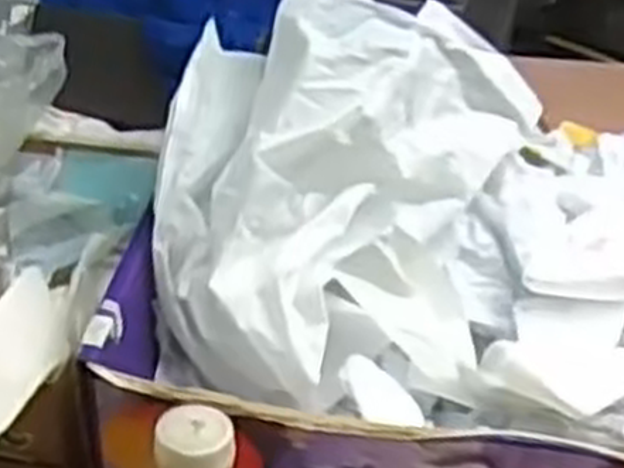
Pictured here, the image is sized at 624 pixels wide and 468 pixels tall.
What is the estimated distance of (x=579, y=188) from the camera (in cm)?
81.6

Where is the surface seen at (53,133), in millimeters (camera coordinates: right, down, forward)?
(-219, -86, 946)

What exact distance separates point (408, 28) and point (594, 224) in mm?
180

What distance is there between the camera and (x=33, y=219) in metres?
0.942

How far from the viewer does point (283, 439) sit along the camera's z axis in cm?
66.2

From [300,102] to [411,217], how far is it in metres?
0.111

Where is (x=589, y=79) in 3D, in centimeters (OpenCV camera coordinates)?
(30.8, -17.4, 135.5)

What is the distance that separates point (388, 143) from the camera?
0.730 meters

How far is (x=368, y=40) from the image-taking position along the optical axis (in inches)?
29.14

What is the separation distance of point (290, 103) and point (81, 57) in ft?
0.980

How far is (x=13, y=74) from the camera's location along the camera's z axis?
34.57 inches

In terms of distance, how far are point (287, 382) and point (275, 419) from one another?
0.238 feet

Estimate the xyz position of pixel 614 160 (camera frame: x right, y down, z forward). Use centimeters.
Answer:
(20.5, -5.0, 82.8)

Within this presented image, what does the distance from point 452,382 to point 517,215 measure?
0.131 m

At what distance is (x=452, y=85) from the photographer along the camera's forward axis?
0.777m

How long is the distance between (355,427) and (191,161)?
0.721 ft

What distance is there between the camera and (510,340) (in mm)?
760

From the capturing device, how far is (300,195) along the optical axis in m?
0.758
